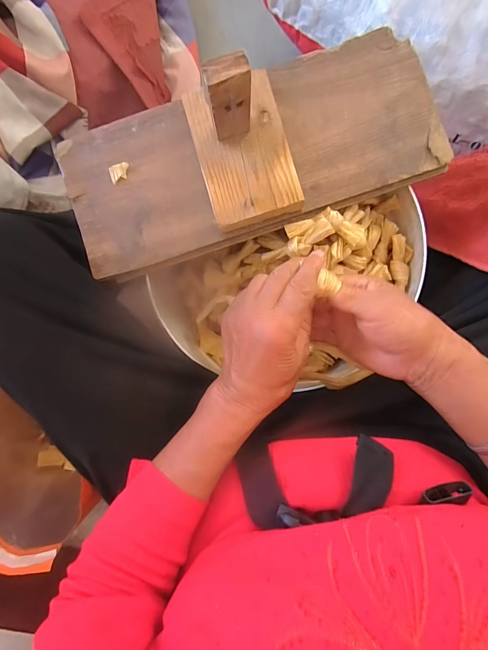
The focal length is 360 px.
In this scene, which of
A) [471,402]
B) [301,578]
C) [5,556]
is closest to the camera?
[301,578]

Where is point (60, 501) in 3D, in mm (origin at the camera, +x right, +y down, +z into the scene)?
(-268, 259, 526)

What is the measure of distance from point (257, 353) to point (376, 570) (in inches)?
6.14

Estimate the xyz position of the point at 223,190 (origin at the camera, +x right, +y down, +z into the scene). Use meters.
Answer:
(-0.020, -0.133, 0.355)

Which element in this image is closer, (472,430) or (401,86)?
(472,430)

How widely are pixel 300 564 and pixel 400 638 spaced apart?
0.06 m

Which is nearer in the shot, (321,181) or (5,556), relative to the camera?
(321,181)

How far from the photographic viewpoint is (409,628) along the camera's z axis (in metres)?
0.18

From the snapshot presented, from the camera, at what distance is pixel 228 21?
2.269 ft

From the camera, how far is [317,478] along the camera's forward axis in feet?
0.93

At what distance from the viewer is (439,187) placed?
464 millimetres

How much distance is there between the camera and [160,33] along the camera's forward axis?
2.246 ft

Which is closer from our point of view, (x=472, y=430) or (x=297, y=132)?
(x=472, y=430)

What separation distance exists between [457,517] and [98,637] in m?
0.24

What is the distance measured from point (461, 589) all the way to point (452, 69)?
567 millimetres

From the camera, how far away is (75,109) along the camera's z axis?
0.60 m

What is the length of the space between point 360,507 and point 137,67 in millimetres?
749

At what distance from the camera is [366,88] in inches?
14.61

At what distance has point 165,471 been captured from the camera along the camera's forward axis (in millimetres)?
294

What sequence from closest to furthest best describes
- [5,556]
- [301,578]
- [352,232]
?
[301,578] < [352,232] < [5,556]

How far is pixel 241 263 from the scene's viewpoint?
1.409ft

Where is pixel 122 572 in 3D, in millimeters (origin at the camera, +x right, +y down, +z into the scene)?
(-90, 183, 265)

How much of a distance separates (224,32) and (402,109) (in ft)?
1.72
